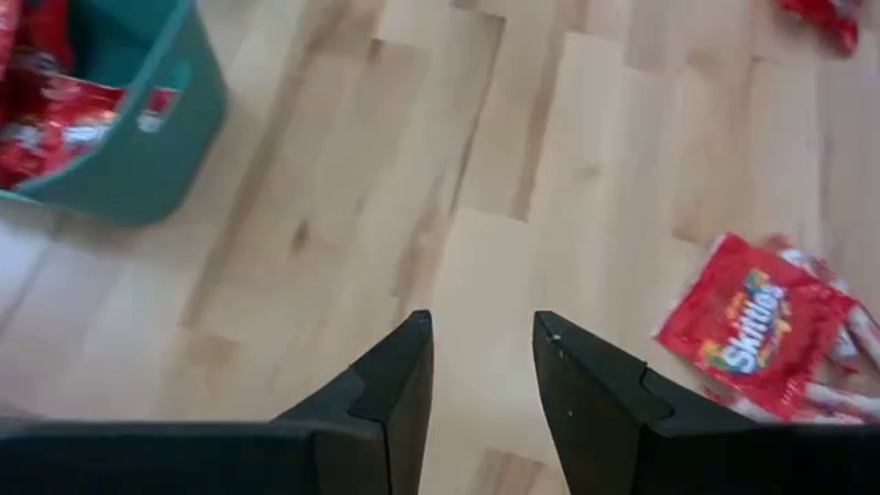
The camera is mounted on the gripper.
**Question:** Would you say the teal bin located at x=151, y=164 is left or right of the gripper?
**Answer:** Left.

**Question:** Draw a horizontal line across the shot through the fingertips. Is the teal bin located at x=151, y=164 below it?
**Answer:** No.

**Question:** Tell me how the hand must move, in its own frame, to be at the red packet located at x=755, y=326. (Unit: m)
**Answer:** Right 0.158 m / down 0.064 m / forward 0.114 m.

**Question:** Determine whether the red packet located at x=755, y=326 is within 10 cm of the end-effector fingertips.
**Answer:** No.

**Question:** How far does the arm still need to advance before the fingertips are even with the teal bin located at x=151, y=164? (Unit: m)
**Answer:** 0.132 m.

